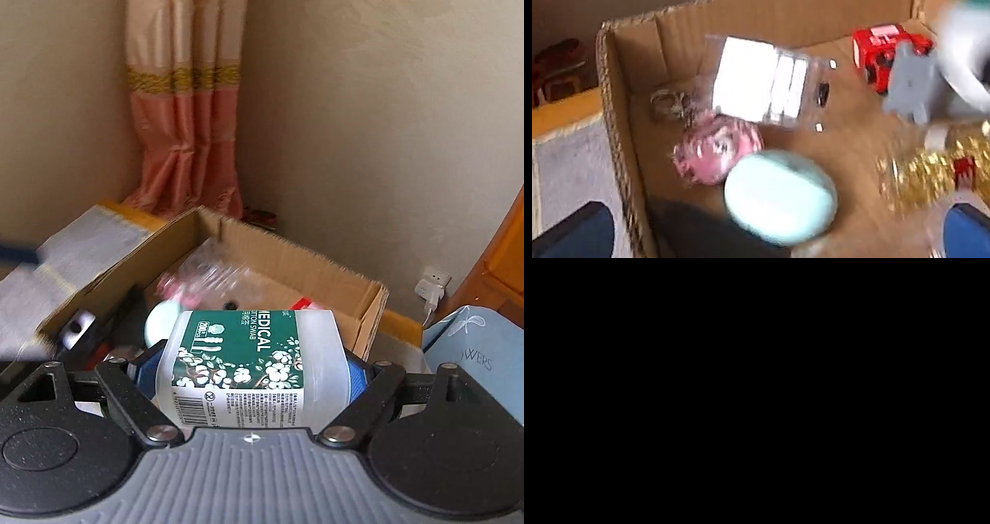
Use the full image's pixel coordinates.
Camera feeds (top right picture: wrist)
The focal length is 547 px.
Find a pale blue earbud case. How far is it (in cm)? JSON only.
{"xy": [780, 198], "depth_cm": 27.3}
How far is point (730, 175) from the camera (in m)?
0.29
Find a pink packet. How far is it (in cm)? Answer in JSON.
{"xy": [717, 149], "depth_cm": 30.3}
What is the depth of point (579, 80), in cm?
89.6
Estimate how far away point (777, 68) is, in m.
0.29
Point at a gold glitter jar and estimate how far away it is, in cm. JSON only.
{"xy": [962, 167], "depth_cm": 26.3}
